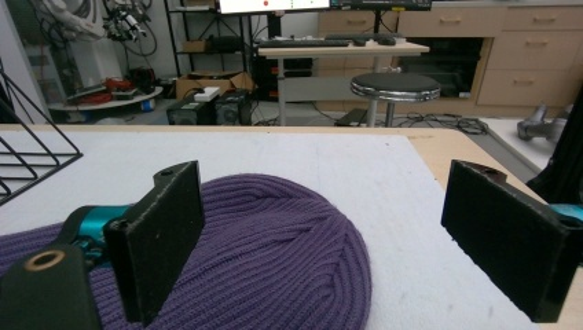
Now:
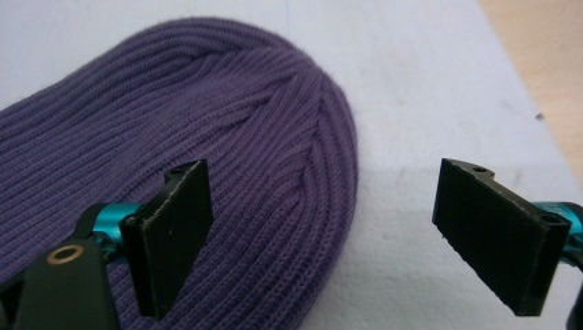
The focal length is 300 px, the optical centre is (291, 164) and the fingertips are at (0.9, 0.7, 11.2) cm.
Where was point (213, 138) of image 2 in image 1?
[269, 246]
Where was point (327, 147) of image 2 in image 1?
[350, 264]
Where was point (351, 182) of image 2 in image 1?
[367, 289]
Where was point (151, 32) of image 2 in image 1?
[234, 177]
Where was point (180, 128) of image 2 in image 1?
[248, 236]
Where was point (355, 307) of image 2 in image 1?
out of view
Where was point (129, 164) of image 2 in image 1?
[206, 254]
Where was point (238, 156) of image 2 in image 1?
[285, 261]
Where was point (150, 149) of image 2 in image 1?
[224, 245]
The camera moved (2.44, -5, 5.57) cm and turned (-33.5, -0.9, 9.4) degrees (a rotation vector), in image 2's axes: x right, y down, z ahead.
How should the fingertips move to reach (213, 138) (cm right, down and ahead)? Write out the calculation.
Same point in image 1: (269, 246)
Lens distortion: small
Corrected for the turn = (269, 246) rotated by (33.5, 0.9, -9.4) degrees = (273, 68)
Disparity in y = 68 − 138 = -70 px
Pixels from centre = 68 − 164 = -96 px
Depth = (focal length × move down − pixels from centre × move ahead) ÷ disparity = (300 × (-5) − (-96) × 5.57) ÷ (-70) = (-1500 − (-534.72)) ÷ (-70) = -965.28 ÷ (-70) = 13.8 cm
Right of the camera = (x − centre x) × depth ÷ focal length = (213 − 291) × 13.8 ÷ 300 = -3.6 cm
Down from the camera = (y − centre y) × depth ÷ focal length = (138 − 164) × 13.8 ÷ 300 = -1.2 cm
From the fingertips = (right, down, depth) − fingertips = (-3.6, -1.2, 13.8) − (0.9, 0.7, 11.2) = (-4.5, -1.9, 2.6) cm
Would closing now pinch that exact spot? no
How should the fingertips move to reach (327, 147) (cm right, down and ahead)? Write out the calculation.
Same point in image 1: (350, 264)
Lens distortion: small
Corrected for the turn = (350, 264) rotated by (33.5, 0.9, -9.4) degrees = (355, 73)
Disparity in y = 73 − 147 = -74 px
Pixels from centre = 73 − 164 = -91 px
Depth = (focal length × move down − pixels from centre × move ahead) ÷ disparity = (300 × (-5) − (-91) × 5.57) ÷ (-74) = (-1500 − (-506.87)) ÷ (-74) = -993.13 ÷ (-74) = 13.4 cm
Right of the camera = (x − centre x) × depth ÷ focal length = (327 − 291) × 13.4 ÷ 300 = 1.6 cm
Down from the camera = (y − centre y) × depth ÷ focal length = (147 − 164) × 13.4 ÷ 300 = -0.8 cm
From the fingertips = (right, down, depth) − fingertips = (1.6, -0.8, 13.4) − (0.9, 0.7, 11.2) = (0.7, -1.5, 2.2) cm
Would closing now pinch that exact spot? no
